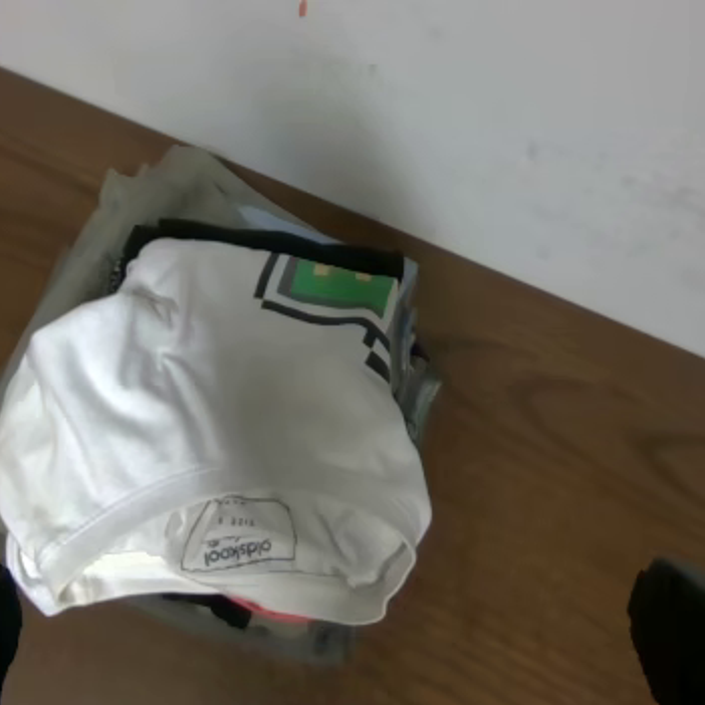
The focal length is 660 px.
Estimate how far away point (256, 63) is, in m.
0.472
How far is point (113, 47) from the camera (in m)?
0.505
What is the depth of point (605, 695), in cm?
44.7
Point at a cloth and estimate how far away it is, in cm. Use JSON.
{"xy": [205, 464], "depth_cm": 33.1}
